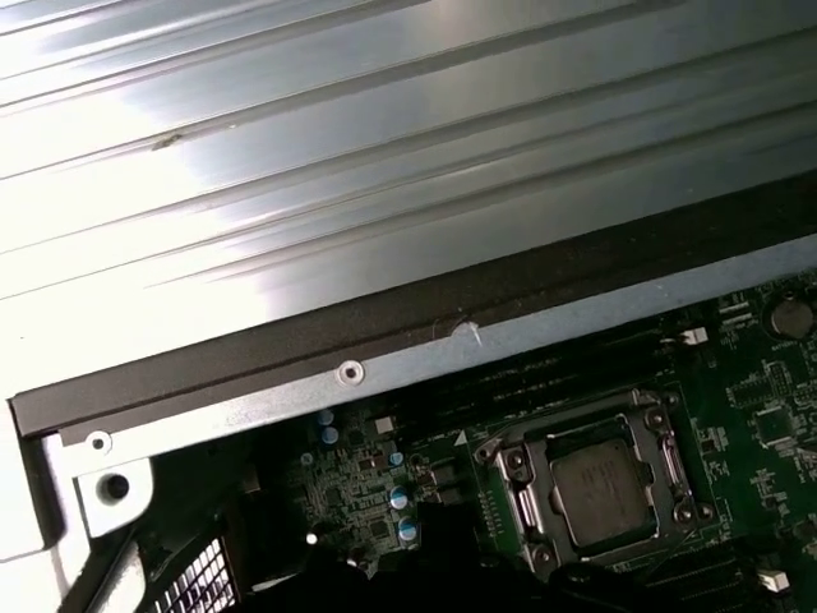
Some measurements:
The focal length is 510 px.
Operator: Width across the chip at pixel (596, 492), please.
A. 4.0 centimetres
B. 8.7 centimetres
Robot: A
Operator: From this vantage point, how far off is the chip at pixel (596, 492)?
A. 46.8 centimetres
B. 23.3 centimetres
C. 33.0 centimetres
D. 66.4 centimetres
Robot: B
